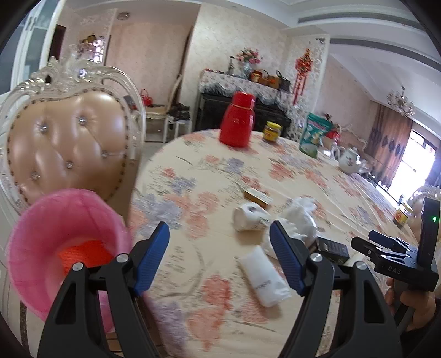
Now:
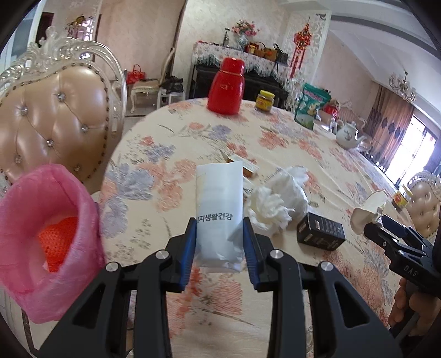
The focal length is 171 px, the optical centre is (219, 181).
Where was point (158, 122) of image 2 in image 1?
[176, 153]
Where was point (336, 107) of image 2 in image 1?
[337, 131]
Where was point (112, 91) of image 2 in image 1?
[132, 120]
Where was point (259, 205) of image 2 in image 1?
hidden
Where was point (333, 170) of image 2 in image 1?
[336, 197]
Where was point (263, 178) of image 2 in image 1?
[276, 208]
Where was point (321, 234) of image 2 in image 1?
[329, 254]
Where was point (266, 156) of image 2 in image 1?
[277, 188]
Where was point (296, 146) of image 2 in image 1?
[302, 176]
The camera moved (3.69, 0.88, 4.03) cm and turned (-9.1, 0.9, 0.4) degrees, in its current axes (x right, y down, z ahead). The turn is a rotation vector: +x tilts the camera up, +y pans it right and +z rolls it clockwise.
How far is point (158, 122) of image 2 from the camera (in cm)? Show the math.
Same point in image 1: (176, 153)
Lens distortion: too large to triangulate
Depth ≈ 47.8 cm
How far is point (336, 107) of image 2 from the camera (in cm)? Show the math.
Same point in image 1: (337, 131)
Lens distortion: too large to triangulate
Depth ≈ 301.6 cm
